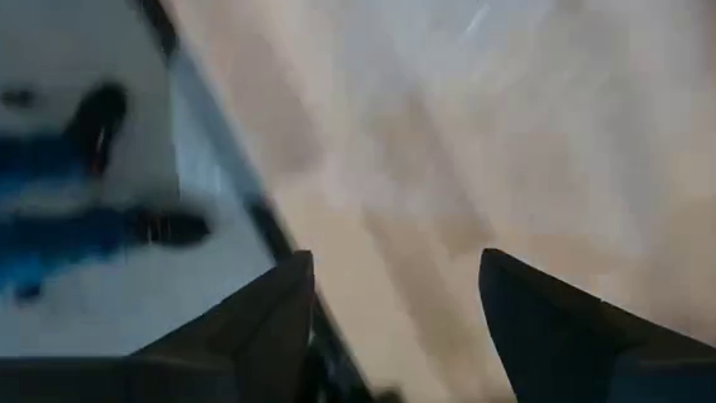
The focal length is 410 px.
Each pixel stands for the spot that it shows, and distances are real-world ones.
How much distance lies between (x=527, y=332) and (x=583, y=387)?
0.056 feet

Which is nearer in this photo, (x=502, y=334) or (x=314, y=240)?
(x=502, y=334)

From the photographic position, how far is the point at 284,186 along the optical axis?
0.266 metres

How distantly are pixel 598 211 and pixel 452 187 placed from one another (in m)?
0.086

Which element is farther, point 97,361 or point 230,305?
point 230,305

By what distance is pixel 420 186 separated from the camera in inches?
9.93

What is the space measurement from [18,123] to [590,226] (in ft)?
3.359

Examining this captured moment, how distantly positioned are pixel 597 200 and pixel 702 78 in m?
0.081

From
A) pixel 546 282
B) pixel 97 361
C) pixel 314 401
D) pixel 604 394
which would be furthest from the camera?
pixel 314 401

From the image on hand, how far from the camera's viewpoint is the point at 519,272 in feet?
0.293

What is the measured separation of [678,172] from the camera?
22.7 cm

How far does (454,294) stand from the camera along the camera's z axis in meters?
0.265

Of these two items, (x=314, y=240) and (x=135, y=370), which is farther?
(x=314, y=240)

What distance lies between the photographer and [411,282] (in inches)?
10.55

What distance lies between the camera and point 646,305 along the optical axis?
248mm

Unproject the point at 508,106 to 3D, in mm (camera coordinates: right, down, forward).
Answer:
(85, -54, 233)

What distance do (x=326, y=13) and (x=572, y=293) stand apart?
0.692 ft

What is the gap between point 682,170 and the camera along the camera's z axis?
227 mm

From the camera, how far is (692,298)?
24.2 cm

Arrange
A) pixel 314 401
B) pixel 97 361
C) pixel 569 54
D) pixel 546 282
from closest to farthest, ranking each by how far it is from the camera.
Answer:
pixel 97 361 → pixel 546 282 → pixel 569 54 → pixel 314 401

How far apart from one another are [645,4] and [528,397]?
22.3 centimetres

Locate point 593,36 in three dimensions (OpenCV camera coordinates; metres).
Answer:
(0.126, -0.089, 0.218)

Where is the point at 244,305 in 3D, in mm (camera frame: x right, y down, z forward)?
(-19, 18, 71)
